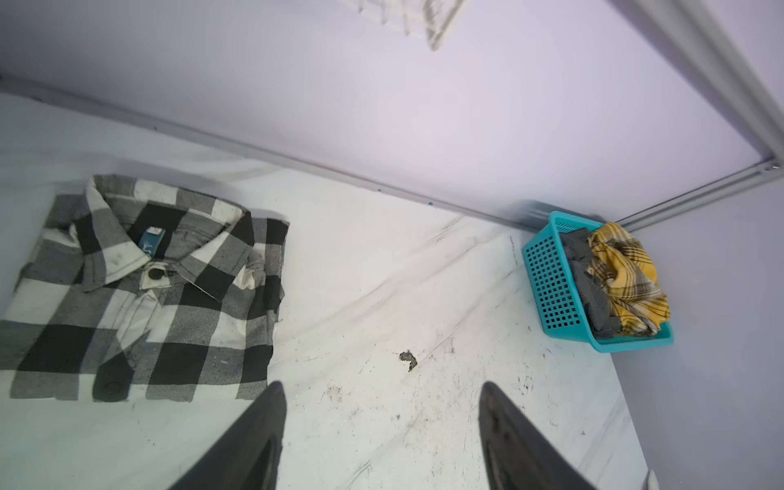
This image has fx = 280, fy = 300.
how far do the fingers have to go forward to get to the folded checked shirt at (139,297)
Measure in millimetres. 158 mm
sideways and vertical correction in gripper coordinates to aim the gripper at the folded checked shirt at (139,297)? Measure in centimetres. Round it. 24 cm left; 8 cm down
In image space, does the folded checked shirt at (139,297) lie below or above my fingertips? above
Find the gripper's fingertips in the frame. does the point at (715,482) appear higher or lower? lower
